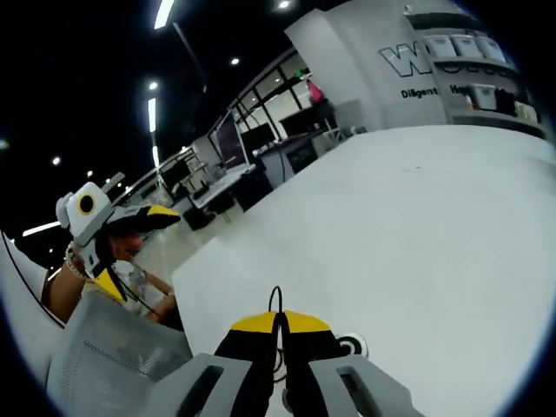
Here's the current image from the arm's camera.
Question: Tell me the distance from the viewpoint to the spot at pixel (x=395, y=323). Give it in inches. No need to be exact. Say it as you would aloud.
Answer: five inches

Question: Say how much deeper the spot at pixel (x=292, y=153) sits than the spot at pixel (x=387, y=206). Give it in inches. No need to be exact. Say it as you would aloud.
Answer: seventy inches

Question: Guess how far the spot at pixel (x=344, y=207) is from the lens. Give it in inches. No need to be exact. Say it as you would aloud.
Answer: fourteen inches

Question: i need the depth for the spot at pixel (x=335, y=219)
Give it in inches. No need to be exact. Say it as you would aloud.
Answer: fourteen inches

Question: How much is the distance from the spot at pixel (x=292, y=153) to the spot at pixel (x=335, y=219)? Give it in inches. No need to be exact. Say it as you would aloud.
Answer: seventy-five inches

Question: How far away from the viewer does the spot at pixel (x=275, y=290) sit? Give it in inches. No need to be exact. Say it as you would aloud.
Answer: ten inches

Question: Tell me the distance between the camera and the spot at pixel (x=301, y=89). Give it in inches. No need to be exact. Say it as you would aloud.
Answer: one hundred eleven inches

